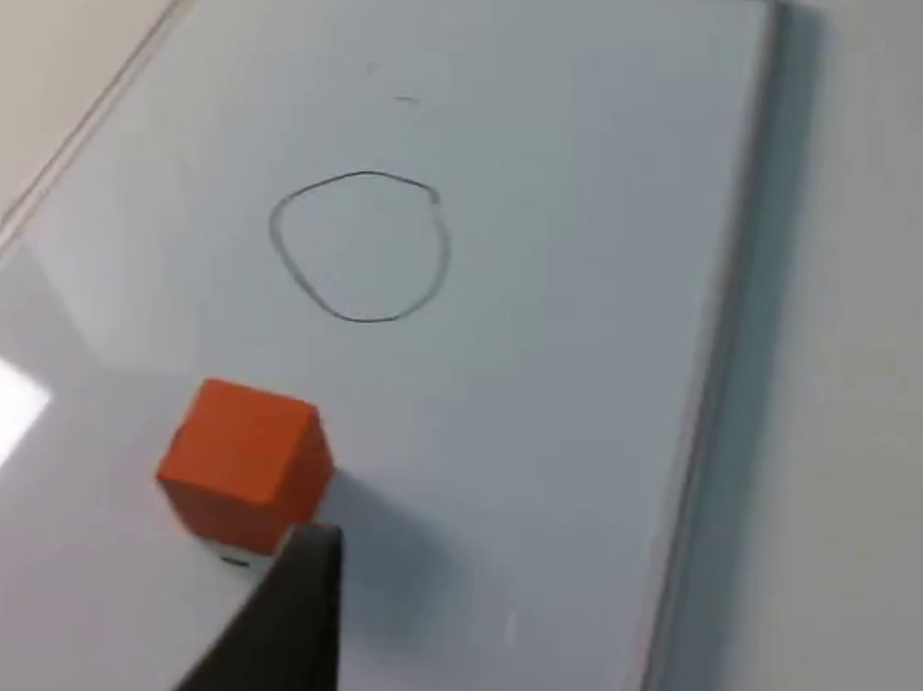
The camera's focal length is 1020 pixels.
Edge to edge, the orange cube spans 6.9 centimetres.
